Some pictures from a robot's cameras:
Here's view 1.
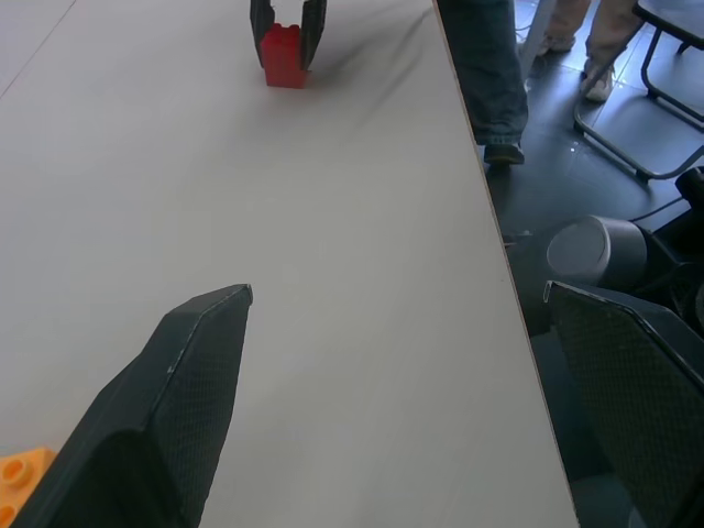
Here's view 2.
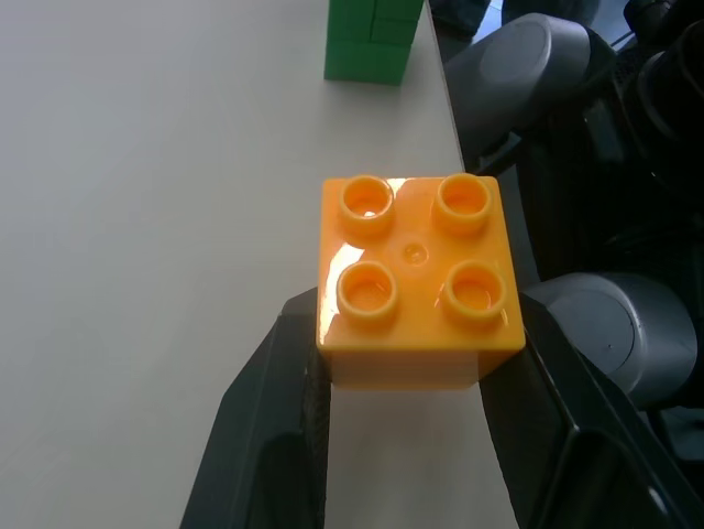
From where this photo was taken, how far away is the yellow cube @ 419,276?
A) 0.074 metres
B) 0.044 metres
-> A)
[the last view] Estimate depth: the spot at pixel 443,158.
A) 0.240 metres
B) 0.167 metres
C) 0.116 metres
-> B)
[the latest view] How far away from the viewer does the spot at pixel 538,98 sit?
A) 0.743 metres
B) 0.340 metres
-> B)
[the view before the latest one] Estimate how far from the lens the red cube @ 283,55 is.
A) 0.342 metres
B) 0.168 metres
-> A)
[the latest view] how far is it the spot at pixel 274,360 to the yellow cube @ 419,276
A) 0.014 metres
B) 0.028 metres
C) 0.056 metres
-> B)
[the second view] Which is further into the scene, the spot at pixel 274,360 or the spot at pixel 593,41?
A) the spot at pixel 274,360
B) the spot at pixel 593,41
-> B)
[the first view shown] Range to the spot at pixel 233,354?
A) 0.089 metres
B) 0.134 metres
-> A)
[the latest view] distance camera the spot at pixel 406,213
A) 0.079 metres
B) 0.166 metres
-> A)
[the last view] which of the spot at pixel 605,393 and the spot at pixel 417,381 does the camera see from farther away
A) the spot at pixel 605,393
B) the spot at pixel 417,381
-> B)
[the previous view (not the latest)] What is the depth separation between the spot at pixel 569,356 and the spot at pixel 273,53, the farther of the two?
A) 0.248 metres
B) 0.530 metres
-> A)
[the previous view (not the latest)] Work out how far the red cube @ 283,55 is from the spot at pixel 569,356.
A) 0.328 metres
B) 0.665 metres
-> A)
